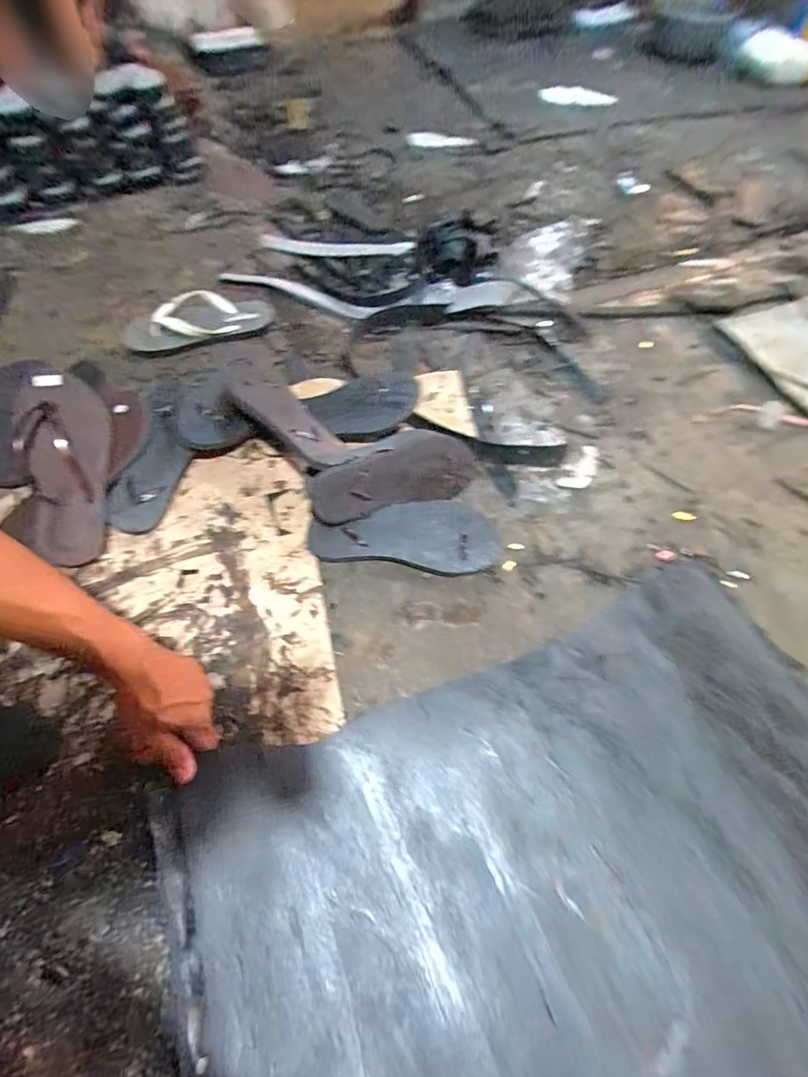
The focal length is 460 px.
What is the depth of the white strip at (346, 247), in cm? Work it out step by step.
Opposite edges: (260, 244), (410, 251)
True span: about 35.2 cm
Span in the image = sqrt((410 - 260)^2 + (251 - 244)^2) = 150 px
Distance from the camera = focal length * true span / span in the image = 460 * 35.2 / 150 = 107.9 cm
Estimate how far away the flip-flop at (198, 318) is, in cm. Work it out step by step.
Opposite edges: (123, 340), (273, 309)
True span: about 27.9 cm
Span in the image = sqrt((273 - 123)^2 + (340 - 309)^2) = 153 px
Distance from the camera = focal length * true span / span in the image = 460 * 27.9 / 153 = 83.9 cm
